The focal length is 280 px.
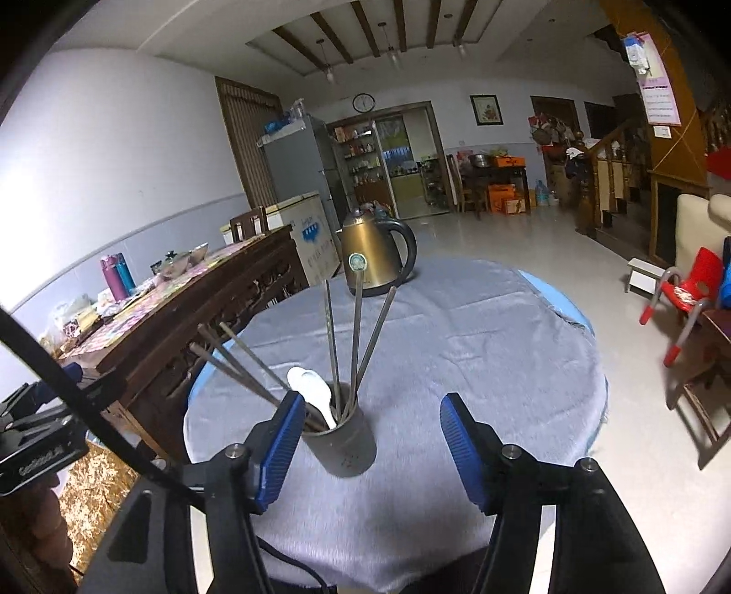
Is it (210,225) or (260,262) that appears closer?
(260,262)

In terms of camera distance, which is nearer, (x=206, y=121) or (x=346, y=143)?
(x=206, y=121)

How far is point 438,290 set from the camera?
0.68m

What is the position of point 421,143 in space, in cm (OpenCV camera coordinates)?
(88.4, -308.2, 405.9)

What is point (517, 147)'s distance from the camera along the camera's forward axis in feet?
11.56

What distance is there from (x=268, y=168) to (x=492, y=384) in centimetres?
333.5

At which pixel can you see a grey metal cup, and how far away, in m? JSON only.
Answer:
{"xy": [343, 450], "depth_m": 0.281}

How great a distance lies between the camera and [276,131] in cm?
250.7

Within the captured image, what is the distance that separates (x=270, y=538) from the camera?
9.63 inches

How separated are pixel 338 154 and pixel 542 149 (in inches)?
134.78

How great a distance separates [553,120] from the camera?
308.5 centimetres

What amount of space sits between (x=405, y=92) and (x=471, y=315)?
4676 mm

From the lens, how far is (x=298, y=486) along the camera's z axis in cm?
31.0

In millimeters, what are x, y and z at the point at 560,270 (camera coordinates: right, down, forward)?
(1510, -413, 1828)

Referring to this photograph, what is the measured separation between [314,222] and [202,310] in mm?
2017

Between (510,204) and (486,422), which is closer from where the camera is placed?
(486,422)

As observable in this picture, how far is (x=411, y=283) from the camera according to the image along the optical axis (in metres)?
0.75

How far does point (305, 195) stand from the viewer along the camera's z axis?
7.566ft
